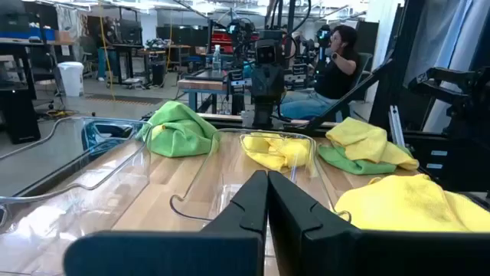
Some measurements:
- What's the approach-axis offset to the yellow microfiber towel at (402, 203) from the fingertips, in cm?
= 16.4
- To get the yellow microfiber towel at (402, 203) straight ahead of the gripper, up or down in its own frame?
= down
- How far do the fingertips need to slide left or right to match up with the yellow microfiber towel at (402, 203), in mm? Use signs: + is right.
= +182
